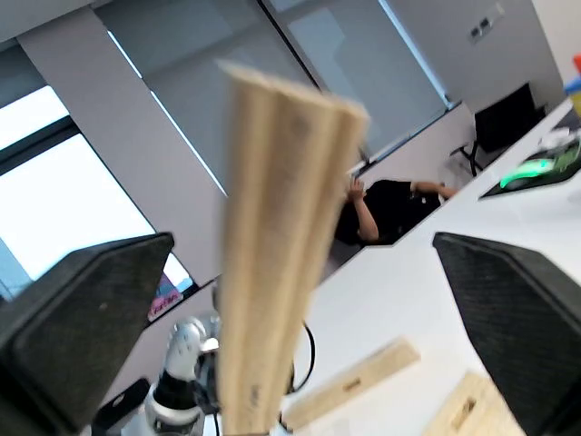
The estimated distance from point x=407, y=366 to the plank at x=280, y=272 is 38.4cm.
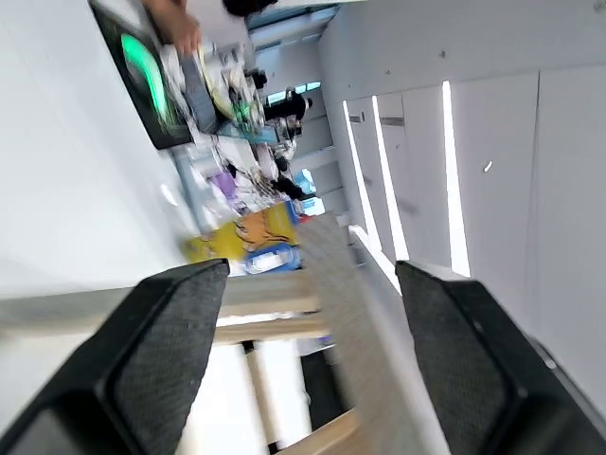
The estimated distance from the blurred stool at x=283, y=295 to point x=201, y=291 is 6.1cm.
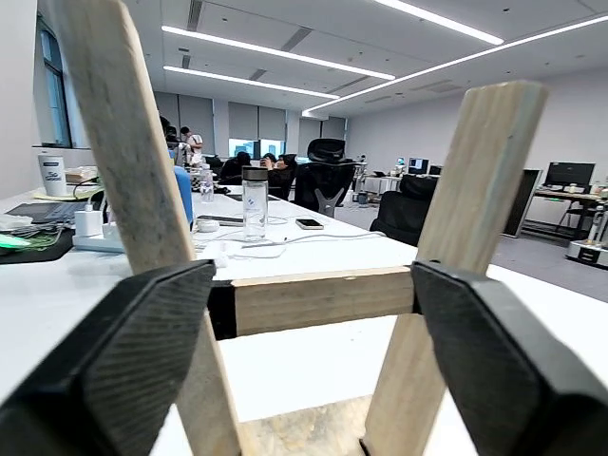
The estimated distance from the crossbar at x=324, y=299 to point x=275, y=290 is 2.4cm.
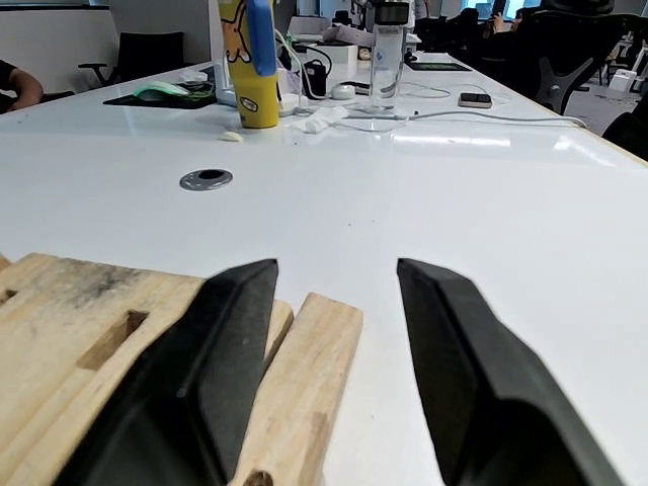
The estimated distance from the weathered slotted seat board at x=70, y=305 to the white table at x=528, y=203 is 39.3cm.
